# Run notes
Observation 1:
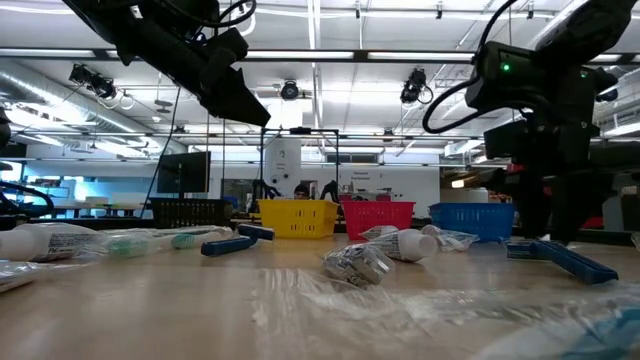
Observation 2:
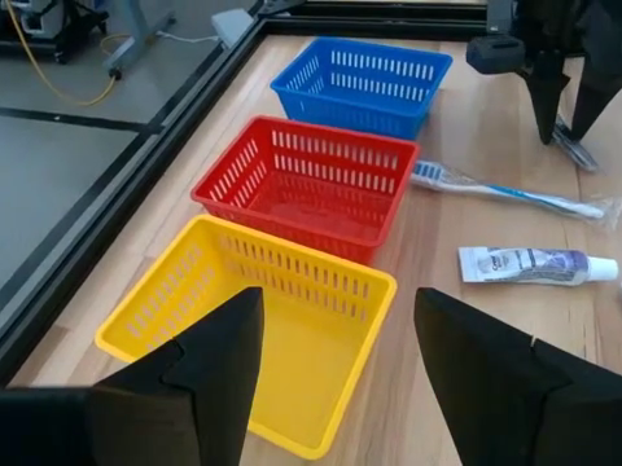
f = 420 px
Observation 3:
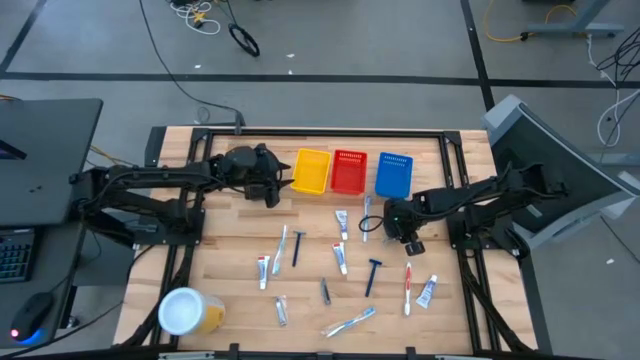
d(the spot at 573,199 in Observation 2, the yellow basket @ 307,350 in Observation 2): 0.260 m
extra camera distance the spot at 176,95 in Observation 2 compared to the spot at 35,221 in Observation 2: 0.578 m
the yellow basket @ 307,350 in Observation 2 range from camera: 0.288 m
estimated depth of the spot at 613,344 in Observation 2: 0.274 m
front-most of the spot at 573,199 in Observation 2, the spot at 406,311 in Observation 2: The spot at 406,311 in Observation 2
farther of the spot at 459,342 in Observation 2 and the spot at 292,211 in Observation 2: The spot at 292,211 in Observation 2
